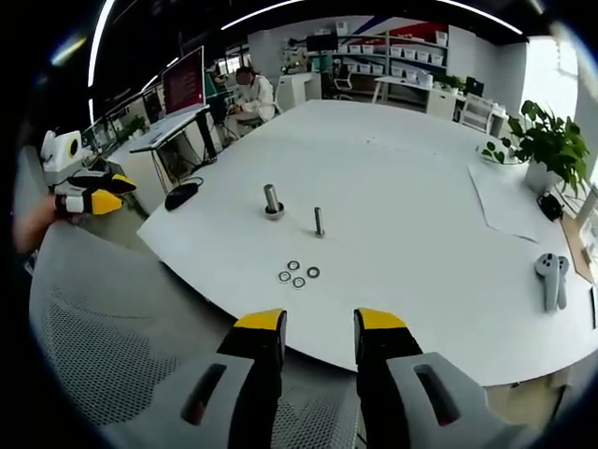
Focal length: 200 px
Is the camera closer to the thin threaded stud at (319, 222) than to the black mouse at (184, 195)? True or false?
true
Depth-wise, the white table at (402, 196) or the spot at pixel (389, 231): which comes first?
spot at pixel (389, 231)
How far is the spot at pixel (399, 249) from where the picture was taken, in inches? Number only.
11.8
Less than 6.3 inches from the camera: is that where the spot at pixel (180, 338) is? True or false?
false
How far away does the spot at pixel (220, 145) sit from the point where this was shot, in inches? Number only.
84.8
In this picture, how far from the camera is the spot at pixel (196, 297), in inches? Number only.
10.8
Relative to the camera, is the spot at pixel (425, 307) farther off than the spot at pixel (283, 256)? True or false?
false
